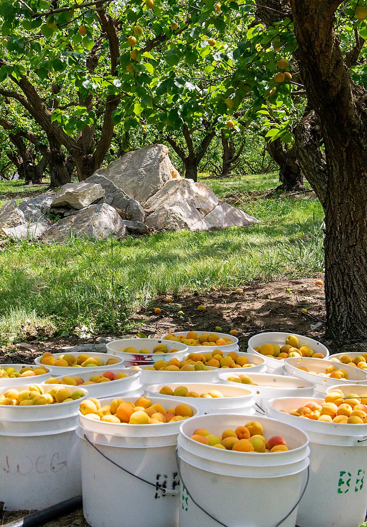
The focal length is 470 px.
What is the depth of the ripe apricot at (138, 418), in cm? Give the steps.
Opposite edges: (129, 417), (149, 417)
Actual size: about 8.0 cm
Apparent size = 149 - 129 = 20 px
Distance from the camera = focal length * actual size / apparent size = 470 * 8.0 / 20 = 188.0 cm
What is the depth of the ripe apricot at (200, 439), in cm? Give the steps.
Opposite edges: (191, 436), (208, 443)
Actual size: about 7.0 cm
Apparent size = sqrt((208 - 191)^2 + (443 - 436)^2) = 18 px
Distance from the camera = focal length * actual size / apparent size = 470 * 7.0 / 18 = 182.8 cm
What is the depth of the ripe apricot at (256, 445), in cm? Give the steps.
Opposite edges: (258, 435), (258, 452)
Actual size: about 6.5 cm
Apparent size = 452 - 435 = 17 px
Distance from the camera = focal length * actual size / apparent size = 470 * 6.5 / 17 = 179.7 cm
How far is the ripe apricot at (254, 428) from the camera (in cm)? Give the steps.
Opposite edges: (245, 427), (262, 427)
Actual size: about 7.0 cm
Apparent size = 262 - 245 = 17 px
Distance from the camera = focal length * actual size / apparent size = 470 * 7.0 / 17 = 193.5 cm
